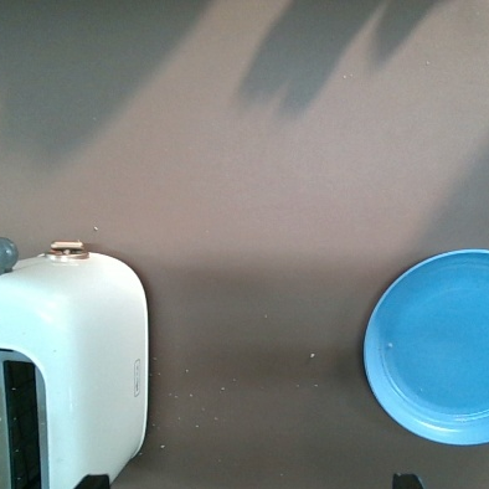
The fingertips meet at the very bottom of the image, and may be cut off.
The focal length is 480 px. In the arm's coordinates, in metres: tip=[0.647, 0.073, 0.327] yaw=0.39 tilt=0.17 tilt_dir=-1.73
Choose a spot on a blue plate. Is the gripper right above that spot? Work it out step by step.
Blue plate: pixel (468, 346)
Where the gripper would land: (301, 288)
Offset right in the image ≈ 0.168 m
Offset up in the image ≈ -0.059 m
Image right, in the arm's axes = (cos(yaw), sin(yaw)) = (cos(0.39), sin(0.39)) = (0.925, 0.380)
Image up, in the arm's axes = (-sin(yaw), cos(yaw)) = (-0.380, 0.925)
Move = offset right × image right + offset up × image up = 0.168 × (0.925, 0.380) + (-0.059) × (-0.380, 0.925) = (0.178, 0.009) m
Goal = tip + move = (0.647, 0.073) + (0.178, 0.009) = (0.825, 0.082) m
Length of the move = √(0.178² + 0.009²) = 0.178 m
Lined up (within 0.02 m)? 0.178 ≥ 0.02, so no
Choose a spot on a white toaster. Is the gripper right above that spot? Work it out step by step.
White toaster: pixel (70, 360)
Where the gripper would land: (301, 288)
Offset right in the image ≈ -0.164 m
Offset up in the image ≈ -0.022 m
Image right, in the arm's axes = (cos(yaw), sin(yaw)) = (cos(0.39), sin(0.39)) = (0.925, 0.380)
Image up, in the arm's axes = (-sin(yaw), cos(yaw)) = (-0.380, 0.925)
Move = offset right × image right + offset up × image up = -0.164 × (0.925, 0.380) + (-0.022) × (-0.380, 0.925) = (-0.143, -0.083) m
Goal = tip + move = (0.647, 0.073) + (-0.143, -0.083) = (0.504, -0.010) m
Length of the move = √((-0.143)² + (-0.083)²) = 0.165 m
Lined up (within 0.02 m)? 0.165 ≥ 0.02, so no
